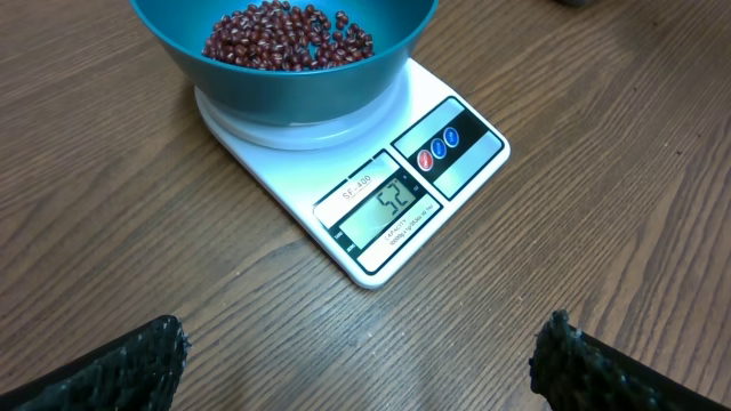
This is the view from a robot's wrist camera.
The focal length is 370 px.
is the spot at pixel column 407, row 200 closer than 20 cm to the camera
a: No
b: Yes
=> a
Is it the spot at pixel column 171, row 164 or the spot at pixel column 380, row 77 that's farther from the camera?
a: the spot at pixel column 171, row 164
b: the spot at pixel column 380, row 77
=> a
Camera distance of the spot at pixel column 439, row 217?
a: 23.7 cm
b: 51.1 cm
c: 11.0 cm
=> a
Can you measure the spot at pixel column 509, row 392 to the spot at pixel column 439, row 217?
a: 16.7 cm
b: 10.8 cm
=> b
Compute the depth of the spot at pixel column 449, row 215 in camera coordinates.
a: 23.9 cm
b: 46.3 cm
=> a
Calculate the distance from the spot at pixel column 449, row 215 to the spot at pixel column 407, row 200.
a: 2.9 cm
b: 10.8 cm
c: 5.6 cm
d: 20.9 cm
=> a
Range to the spot at pixel column 509, row 392?
a: 20.9 cm
b: 59.5 cm
c: 42.0 cm
d: 29.6 cm
=> a
i need the depth for the spot at pixel column 513, row 381
a: 21.1 cm
b: 42.2 cm
=> a
